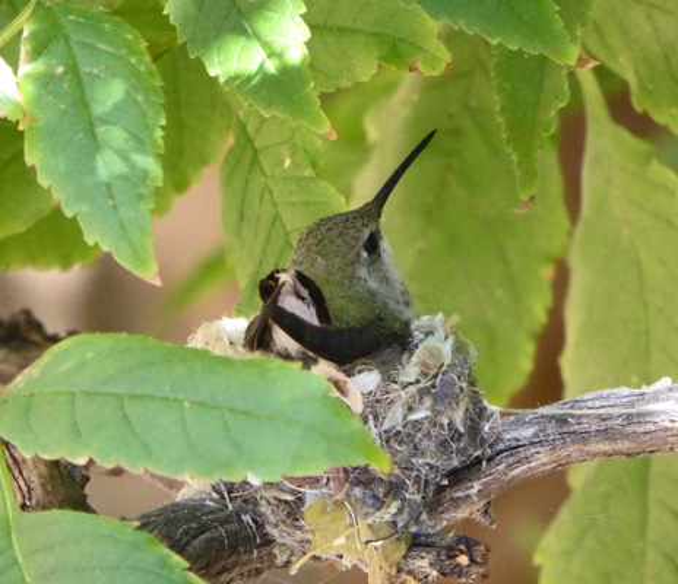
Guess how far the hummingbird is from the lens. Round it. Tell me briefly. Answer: 34 cm, roughly.
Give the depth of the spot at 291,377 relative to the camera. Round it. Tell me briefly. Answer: Somewhere near 22 cm.
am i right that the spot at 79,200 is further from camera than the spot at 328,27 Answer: no
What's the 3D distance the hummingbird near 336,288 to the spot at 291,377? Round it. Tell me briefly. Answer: ~13 cm
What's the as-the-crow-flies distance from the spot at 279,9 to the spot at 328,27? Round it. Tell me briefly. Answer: 3 cm or so.
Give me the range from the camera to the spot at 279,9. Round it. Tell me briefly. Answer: 24 cm from the camera.
